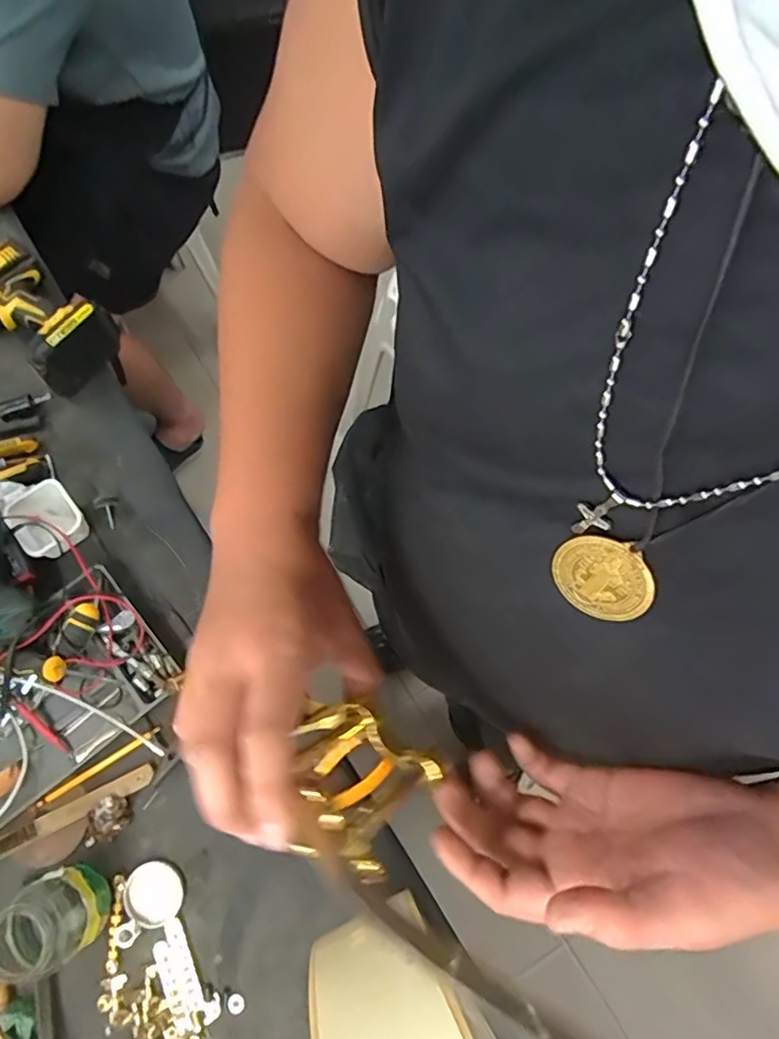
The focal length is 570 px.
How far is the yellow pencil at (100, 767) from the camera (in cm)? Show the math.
Opposite edges: (35, 801), (159, 736)
Real size across the view ≈ 15.0 cm
Size in pixels = √((159 − 35)² + (801 − 736)²) = 140 px
Depth = focal length × real size / size in pixels = 570 × 15.0 / 140 = 61.1 cm
